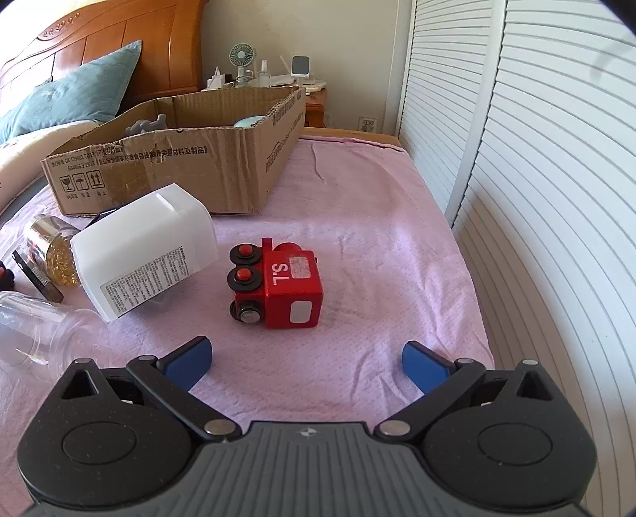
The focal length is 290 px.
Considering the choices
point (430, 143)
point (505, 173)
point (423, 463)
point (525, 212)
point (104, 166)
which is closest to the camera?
point (423, 463)

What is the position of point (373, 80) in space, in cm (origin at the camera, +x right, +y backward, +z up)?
(28.1, -106.3, 83.4)

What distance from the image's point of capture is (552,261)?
279mm

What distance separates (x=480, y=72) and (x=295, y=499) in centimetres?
71.0

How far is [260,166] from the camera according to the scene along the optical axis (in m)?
0.212

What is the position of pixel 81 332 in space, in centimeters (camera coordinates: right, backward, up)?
(-15.0, -15.1, -3.9)

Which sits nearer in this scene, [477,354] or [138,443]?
[138,443]

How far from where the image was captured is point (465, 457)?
43 mm

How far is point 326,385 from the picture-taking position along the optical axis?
0.139m

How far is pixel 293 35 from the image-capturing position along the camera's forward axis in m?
0.934

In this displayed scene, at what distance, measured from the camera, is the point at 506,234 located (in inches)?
15.41

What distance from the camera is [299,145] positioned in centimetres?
36.7

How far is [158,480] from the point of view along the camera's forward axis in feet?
0.125

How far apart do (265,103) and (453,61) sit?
22.26 inches

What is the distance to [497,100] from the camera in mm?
372

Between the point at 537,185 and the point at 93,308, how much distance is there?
1.665 feet

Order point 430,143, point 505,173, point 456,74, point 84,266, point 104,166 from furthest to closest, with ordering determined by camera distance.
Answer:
point 430,143 → point 456,74 → point 505,173 → point 104,166 → point 84,266

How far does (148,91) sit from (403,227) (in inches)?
48.42

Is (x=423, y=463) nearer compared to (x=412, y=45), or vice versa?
(x=423, y=463)

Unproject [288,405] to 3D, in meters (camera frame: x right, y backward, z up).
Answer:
(-0.009, -0.131, -0.062)

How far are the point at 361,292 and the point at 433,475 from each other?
0.474 feet

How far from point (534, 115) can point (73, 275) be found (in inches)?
22.10

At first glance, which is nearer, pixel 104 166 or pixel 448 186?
pixel 104 166
